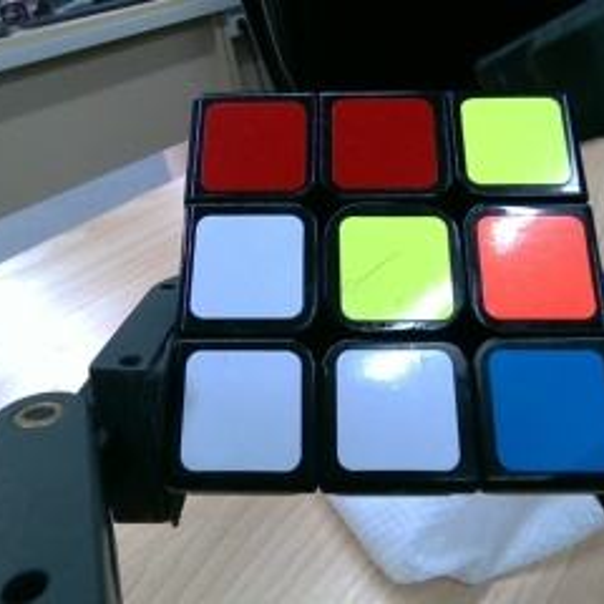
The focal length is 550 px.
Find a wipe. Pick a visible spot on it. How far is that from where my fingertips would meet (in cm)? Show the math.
Where the fingertips would meet: pixel (362, 311), depth ≈ 11.2 cm
Wipe: pixel (461, 534), depth ≈ 19.1 cm
Ahead = object depth - fingertip depth = 19.1 - 11.2 = 7.9 cm
Right of the fingertips ≈ 4.2 cm
Down from the fingertips ≈ 8.0 cm
Straight-line distance = sqrt(ahead^2 + right^2 + down^2) = sqrt(7.9^2 + 4.2^2 + 8.0^2) = 12.0 cm
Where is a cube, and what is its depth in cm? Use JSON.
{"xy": [396, 290], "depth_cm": 7.8}
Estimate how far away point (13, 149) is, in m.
1.44
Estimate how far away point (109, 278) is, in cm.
40.4
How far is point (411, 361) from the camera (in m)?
0.07
